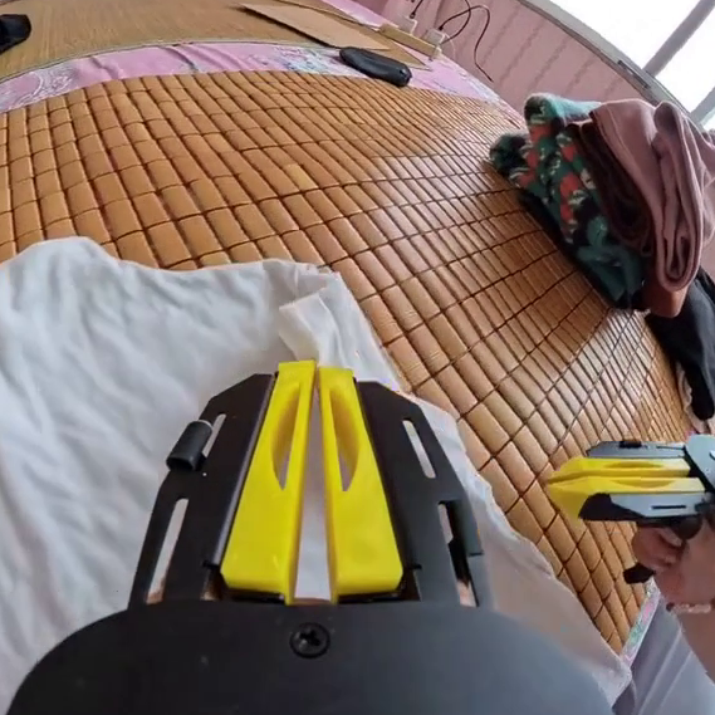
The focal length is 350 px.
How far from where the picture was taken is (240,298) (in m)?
0.243

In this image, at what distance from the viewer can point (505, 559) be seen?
0.785 feet

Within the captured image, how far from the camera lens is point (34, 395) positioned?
0.161 m

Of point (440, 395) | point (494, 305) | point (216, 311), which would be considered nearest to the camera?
point (216, 311)

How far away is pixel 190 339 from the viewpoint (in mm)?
219

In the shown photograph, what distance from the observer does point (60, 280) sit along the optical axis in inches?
7.26

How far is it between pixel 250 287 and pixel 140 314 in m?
0.082

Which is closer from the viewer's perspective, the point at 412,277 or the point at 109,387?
the point at 109,387

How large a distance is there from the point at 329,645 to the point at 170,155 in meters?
0.401

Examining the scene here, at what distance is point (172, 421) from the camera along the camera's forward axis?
19.6 centimetres

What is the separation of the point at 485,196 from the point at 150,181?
46.3cm

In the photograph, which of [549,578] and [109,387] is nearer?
[109,387]

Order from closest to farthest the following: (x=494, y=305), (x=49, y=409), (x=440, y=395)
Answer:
(x=49, y=409) < (x=440, y=395) < (x=494, y=305)

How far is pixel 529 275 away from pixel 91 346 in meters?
0.494

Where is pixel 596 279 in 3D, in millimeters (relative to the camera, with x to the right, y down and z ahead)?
(429, -138, 550)

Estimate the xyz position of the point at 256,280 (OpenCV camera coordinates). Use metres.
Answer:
(-0.075, -0.058, 0.255)

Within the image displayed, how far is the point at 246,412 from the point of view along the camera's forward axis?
0.309 feet

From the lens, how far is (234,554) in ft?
0.201

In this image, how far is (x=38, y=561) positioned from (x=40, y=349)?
131 mm

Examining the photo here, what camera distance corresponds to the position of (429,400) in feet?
0.952

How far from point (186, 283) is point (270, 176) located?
0.172m

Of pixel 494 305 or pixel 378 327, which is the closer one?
pixel 378 327

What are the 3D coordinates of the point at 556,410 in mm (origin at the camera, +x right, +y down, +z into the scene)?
(217, 56, 354)
